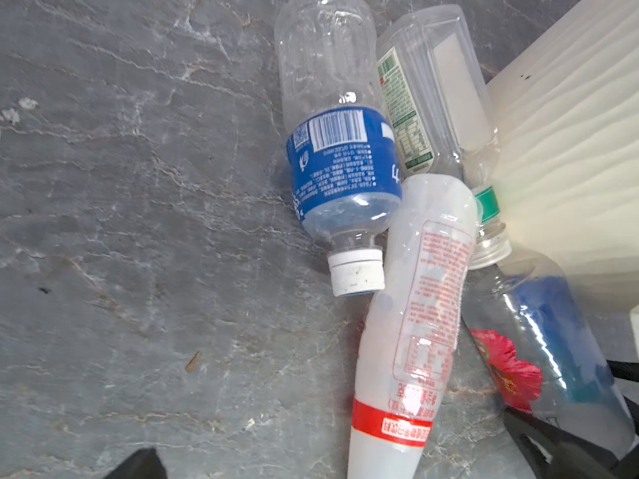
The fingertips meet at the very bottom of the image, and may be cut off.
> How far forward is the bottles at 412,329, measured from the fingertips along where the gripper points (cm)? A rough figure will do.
11 centimetres.
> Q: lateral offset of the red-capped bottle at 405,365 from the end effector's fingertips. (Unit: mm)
Right: 32 millimetres.
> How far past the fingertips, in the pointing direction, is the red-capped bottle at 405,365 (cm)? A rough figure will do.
10 centimetres.
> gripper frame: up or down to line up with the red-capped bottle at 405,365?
Down.
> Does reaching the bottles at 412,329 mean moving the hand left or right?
Right.
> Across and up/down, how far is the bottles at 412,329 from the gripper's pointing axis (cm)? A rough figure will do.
Right: 4 centimetres, down: 4 centimetres.
